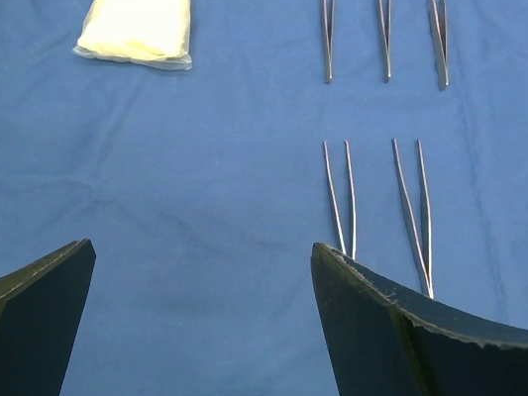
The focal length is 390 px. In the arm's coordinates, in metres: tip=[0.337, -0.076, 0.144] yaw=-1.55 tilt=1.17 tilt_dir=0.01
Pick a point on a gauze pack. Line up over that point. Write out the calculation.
Gauze pack: at (138, 19)
Going straight down, the gripper lands at: (203, 281)
Error right in the image ≈ -0.052 m
Error up in the image ≈ 0.194 m
Image right, in the arm's axes = (cos(yaw), sin(yaw)) = (cos(-1.55), sin(-1.55)) = (0.021, -1.000)
Image up, in the arm's axes = (-sin(yaw), cos(yaw)) = (1.000, 0.021)
Move = error right * image right + error up * image up = -0.052 * (0.021, -1.000) + 0.194 * (1.000, 0.021) = (0.193, 0.056) m
Goal = tip + move = (0.337, -0.076) + (0.193, 0.056) = (0.530, -0.020) m
Length of the move = sqrt(0.193^2 + 0.056^2) = 0.201 m
Lined up to begin with (within 0.02 m)? 0.201 >= 0.02, so no
